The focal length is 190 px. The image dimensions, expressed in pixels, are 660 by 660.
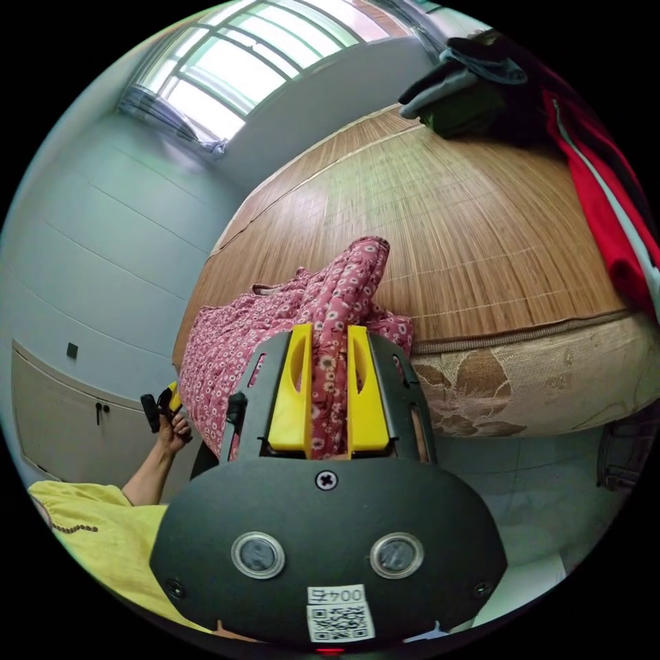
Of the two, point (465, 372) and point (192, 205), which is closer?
point (465, 372)

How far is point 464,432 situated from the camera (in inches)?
7.46

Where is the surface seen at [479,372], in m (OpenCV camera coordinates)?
(0.156, 0.039, 0.164)

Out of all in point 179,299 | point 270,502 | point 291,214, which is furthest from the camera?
point 179,299

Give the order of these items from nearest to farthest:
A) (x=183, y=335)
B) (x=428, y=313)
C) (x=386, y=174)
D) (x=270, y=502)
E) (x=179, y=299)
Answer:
(x=270, y=502), (x=428, y=313), (x=386, y=174), (x=183, y=335), (x=179, y=299)

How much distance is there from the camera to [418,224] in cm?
26.8

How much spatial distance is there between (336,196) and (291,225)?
0.169 metres

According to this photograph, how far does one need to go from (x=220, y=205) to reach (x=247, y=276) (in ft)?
6.125

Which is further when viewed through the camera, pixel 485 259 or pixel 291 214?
pixel 291 214

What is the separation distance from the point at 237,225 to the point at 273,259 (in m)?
0.822

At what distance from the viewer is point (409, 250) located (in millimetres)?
262

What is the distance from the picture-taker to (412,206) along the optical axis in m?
0.289

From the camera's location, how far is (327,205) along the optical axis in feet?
1.520

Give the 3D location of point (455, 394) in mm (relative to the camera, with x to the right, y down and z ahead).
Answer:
(135, 63, 178)

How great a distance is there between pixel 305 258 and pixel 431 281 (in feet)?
0.963

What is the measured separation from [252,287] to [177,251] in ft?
5.122

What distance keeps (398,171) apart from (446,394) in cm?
49.7

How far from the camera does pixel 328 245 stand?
1.272ft

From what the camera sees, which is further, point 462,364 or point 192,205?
point 192,205

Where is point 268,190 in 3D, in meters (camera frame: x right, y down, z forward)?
(-0.404, -0.935, 0.985)

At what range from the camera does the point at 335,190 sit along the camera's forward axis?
478 millimetres

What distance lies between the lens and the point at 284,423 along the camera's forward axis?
0.219ft

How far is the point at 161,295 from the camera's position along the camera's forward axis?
3.933 feet
